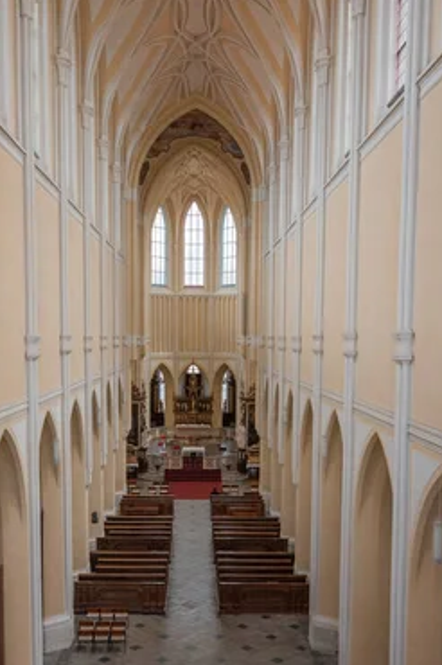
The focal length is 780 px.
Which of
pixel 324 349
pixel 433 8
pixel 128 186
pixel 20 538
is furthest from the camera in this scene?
pixel 128 186

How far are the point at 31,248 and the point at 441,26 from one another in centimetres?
671

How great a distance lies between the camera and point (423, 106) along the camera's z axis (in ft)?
31.0

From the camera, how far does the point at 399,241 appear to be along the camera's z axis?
32.9 feet

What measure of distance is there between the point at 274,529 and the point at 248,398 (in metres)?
15.1

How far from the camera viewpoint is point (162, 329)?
157ft

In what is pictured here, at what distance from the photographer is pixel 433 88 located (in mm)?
9059

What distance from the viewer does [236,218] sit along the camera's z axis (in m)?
43.4

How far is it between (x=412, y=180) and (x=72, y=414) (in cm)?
1042

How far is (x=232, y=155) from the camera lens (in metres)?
38.1

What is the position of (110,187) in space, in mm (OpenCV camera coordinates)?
(-3702, -4806, 26255)

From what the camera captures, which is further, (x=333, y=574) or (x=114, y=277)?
(x=114, y=277)

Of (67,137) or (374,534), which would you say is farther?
(67,137)

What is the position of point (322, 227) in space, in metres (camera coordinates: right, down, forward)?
(2.05, -2.12, 16.05)

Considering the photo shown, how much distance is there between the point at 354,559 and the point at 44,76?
10440mm

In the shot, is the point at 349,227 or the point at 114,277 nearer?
the point at 349,227

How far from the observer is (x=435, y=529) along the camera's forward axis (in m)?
8.83

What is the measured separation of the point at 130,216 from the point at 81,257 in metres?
14.8

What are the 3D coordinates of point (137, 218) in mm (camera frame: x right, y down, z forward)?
(-3954, -5346, 36998)

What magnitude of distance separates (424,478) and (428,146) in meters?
3.84

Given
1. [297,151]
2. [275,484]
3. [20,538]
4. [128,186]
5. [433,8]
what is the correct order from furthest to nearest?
[128,186] > [275,484] > [297,151] > [20,538] > [433,8]

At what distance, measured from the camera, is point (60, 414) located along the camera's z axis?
1508 cm

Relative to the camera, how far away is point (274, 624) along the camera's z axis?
17067 mm
